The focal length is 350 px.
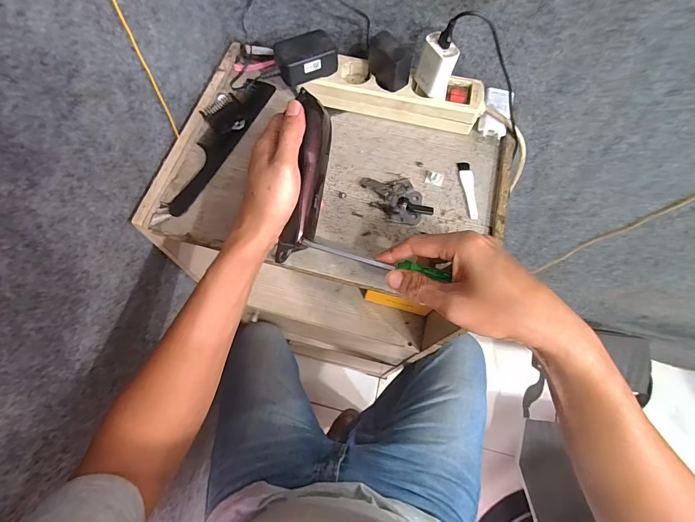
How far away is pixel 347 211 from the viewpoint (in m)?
0.410

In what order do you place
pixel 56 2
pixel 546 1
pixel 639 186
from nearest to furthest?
pixel 56 2
pixel 546 1
pixel 639 186

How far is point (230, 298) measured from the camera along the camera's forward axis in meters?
0.342

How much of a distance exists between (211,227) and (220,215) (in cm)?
1.8

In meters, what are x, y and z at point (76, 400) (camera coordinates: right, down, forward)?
(-0.292, 0.150, 0.380)

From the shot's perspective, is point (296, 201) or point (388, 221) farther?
point (388, 221)

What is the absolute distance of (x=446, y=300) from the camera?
280mm

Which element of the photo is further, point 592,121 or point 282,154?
point 592,121

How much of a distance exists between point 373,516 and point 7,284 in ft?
1.414

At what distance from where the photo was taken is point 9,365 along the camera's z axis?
0.965 feet

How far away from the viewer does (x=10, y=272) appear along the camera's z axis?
0.906 ft

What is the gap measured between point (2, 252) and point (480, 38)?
1.667 feet

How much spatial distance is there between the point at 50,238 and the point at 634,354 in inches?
47.01

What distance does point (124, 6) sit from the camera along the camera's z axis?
0.314 metres

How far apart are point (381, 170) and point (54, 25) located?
314 mm

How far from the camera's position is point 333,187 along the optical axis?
1.376ft

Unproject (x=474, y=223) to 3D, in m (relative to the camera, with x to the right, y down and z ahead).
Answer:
(0.146, -0.043, 0.405)

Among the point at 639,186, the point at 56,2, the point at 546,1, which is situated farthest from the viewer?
the point at 639,186

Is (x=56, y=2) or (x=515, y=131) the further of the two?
(x=515, y=131)

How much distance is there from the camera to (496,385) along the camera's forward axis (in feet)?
3.903

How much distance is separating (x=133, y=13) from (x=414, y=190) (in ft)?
1.064

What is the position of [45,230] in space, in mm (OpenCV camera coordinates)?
(-254, -25, 296)

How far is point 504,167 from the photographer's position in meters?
0.428
